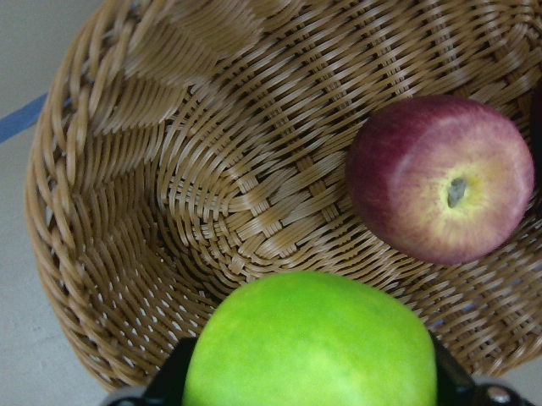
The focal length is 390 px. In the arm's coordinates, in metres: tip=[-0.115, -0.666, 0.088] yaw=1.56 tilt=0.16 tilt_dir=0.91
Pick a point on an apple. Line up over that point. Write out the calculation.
Apple: at (441, 171)
Going straight down, the gripper lands at: (276, 274)
Offset right in the picture ≈ 0.059 m
Offset up in the picture ≈ 0.068 m
Picture right, in the arm's axes = (cos(yaw), sin(yaw)) = (cos(1.56), sin(1.56)) = (0.011, 1.000)
Picture up, in the arm's axes = (-sin(yaw), cos(yaw)) = (-1.000, 0.011)
Move = offset right * picture right + offset up * picture up = 0.059 * (0.011, 1.000) + 0.068 * (-1.000, 0.011) = (-0.067, 0.060) m
Target = tip + move = (-0.115, -0.666) + (-0.067, 0.060) = (-0.182, -0.606) m
Length of the move = sqrt((-0.067)^2 + 0.060^2) = 0.090 m
Already lined up (within 0.02 m)? 0.090 >= 0.02, so no
